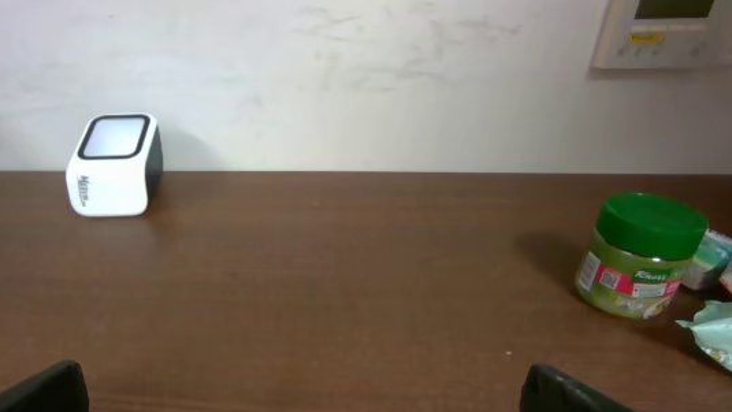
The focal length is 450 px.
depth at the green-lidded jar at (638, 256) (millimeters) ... 328
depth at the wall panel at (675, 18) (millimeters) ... 506
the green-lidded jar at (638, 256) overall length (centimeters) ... 9.9
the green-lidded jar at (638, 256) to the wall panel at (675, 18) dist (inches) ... 14.3
